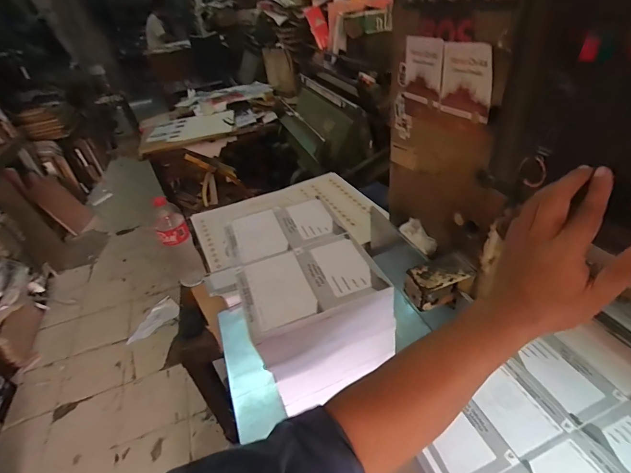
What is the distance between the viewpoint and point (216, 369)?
3.122 ft

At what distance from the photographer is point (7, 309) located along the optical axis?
1.812 metres

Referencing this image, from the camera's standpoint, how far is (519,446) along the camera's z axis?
484 mm

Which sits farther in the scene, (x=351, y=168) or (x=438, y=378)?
(x=351, y=168)

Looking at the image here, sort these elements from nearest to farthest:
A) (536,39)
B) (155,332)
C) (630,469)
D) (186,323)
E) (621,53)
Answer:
(621,53)
(536,39)
(630,469)
(186,323)
(155,332)

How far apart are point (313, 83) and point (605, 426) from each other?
1751 mm

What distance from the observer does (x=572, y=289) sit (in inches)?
10.99

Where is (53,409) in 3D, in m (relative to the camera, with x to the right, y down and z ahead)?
(-1.300, 0.861, 1.652)

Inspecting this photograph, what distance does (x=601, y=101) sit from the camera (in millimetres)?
280

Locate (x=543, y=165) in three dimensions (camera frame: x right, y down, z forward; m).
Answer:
(0.235, -0.073, 0.342)

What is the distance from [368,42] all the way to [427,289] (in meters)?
1.402

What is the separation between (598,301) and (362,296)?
26.4cm

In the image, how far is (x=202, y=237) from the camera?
1046mm

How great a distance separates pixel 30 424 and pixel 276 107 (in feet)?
6.786

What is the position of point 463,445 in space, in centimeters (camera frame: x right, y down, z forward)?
(22.0, 31.1, 49.3)

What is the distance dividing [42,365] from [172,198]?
120.5 centimetres

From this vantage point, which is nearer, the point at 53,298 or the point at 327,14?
the point at 327,14

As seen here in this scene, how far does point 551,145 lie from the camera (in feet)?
1.086

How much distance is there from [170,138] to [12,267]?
123.5 centimetres

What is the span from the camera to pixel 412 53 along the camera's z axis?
57.2cm

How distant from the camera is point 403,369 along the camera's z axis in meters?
0.332

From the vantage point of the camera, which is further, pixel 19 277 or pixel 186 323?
pixel 19 277

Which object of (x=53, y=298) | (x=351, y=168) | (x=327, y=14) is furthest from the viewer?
(x=53, y=298)
